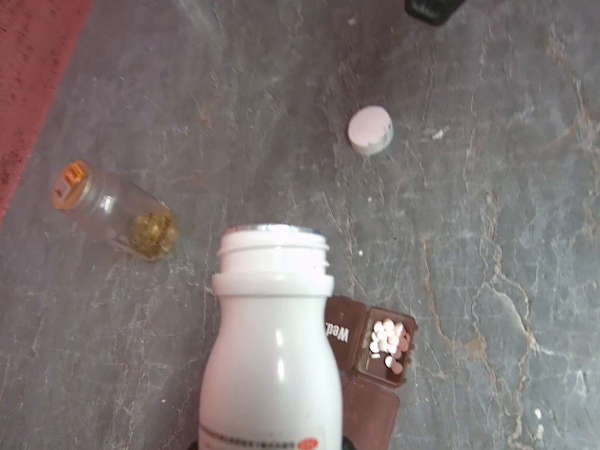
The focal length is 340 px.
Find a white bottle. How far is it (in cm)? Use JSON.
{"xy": [270, 417], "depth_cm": 6.8}
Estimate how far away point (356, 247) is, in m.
0.245
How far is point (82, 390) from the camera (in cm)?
31.6
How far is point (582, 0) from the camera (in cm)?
22.7
